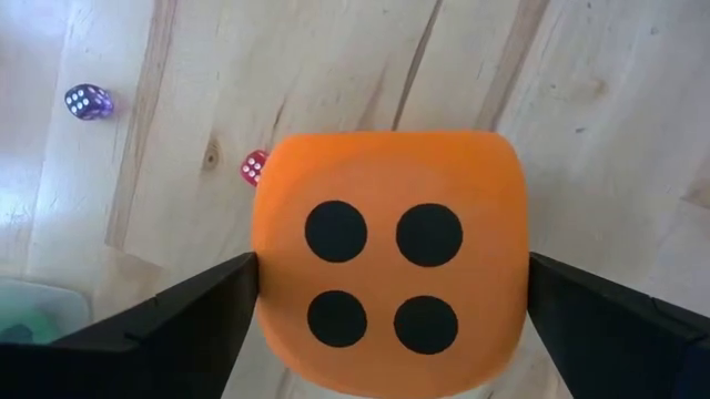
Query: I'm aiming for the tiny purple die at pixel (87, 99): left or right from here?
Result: left
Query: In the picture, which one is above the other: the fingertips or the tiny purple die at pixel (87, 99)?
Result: the tiny purple die at pixel (87, 99)
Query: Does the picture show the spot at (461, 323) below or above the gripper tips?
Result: below
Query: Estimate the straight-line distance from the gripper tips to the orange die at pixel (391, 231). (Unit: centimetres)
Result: 1.5 centimetres
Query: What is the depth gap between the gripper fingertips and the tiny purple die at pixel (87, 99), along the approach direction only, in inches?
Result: 3.2 inches
